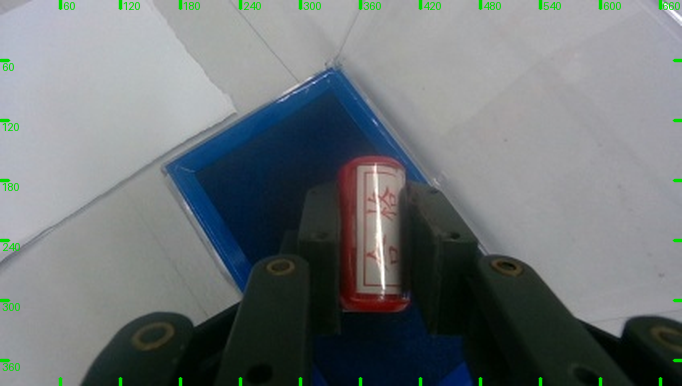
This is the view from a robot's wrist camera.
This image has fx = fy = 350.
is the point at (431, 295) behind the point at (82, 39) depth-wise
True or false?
false
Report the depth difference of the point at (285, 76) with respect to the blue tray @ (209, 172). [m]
0.03
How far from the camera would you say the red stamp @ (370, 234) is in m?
0.09
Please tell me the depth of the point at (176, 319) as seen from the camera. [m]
0.06
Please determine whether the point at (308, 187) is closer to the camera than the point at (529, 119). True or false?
true
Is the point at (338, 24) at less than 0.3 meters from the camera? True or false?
true
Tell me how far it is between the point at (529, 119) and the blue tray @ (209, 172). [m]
0.15
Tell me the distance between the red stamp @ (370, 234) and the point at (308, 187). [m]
0.05
